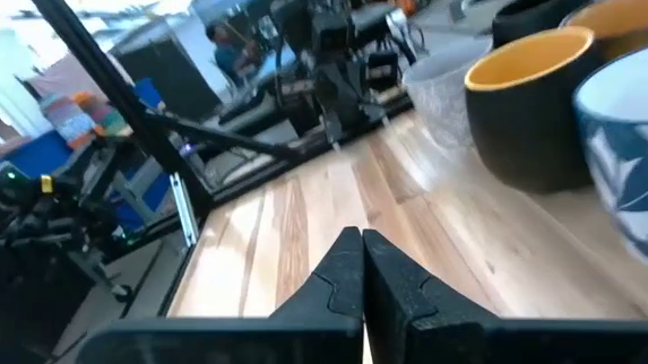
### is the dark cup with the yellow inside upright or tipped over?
It is standing upright on the table.

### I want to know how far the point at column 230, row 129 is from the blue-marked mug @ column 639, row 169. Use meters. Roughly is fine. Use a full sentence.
As the crow flies, the point at column 230, row 129 to the blue-marked mug @ column 639, row 169 is 1.07 m.

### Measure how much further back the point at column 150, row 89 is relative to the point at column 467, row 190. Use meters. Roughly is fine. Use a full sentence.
The camera's distance to the point at column 150, row 89 is greater than its distance to the point at column 467, row 190 by 2.67 m.

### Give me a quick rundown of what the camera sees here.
A black gripper points at a striped light-wood tabletop, with several cups standing along the right side, including a dark one with a yellow inside and a blue-and-white patterned one. The view is tilted, and the blurry background has robot equipment, blue bins and a person.

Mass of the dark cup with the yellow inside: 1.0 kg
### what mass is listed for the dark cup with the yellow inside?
1.0 kg

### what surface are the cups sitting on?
Light wooden tabletop

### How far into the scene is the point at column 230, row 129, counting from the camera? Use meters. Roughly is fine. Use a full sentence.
Along the camera's viewing axis, the point at column 230, row 129 is 1.13 m out.

